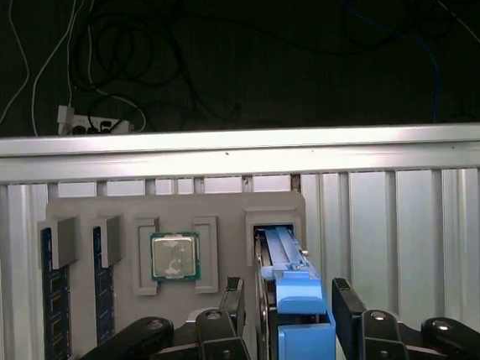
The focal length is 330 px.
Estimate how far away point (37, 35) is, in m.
1.094
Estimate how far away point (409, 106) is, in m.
1.113
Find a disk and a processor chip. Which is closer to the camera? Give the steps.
Disk: at (293, 294), depth: about 12.2 cm
Processor chip: at (174, 256), depth: about 25.3 cm
Compare the depths: 12.2 < 25.3
Closer to the camera: disk
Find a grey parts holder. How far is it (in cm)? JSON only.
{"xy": [85, 210], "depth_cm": 26.3}
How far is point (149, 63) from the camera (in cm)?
109.0
